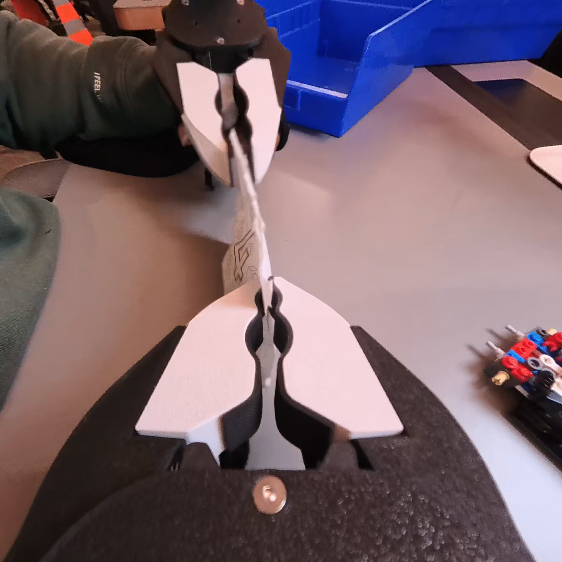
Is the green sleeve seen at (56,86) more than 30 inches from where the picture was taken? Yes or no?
No.
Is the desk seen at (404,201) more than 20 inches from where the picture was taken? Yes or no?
No.
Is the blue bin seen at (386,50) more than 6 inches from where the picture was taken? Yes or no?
Yes.
